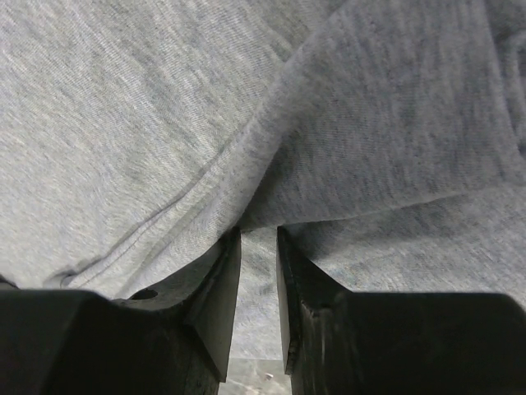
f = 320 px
Determine whether the grey fabric at [360, 123] is within 5 centimetres of the end-effector fingertips. Answer yes or no.
no
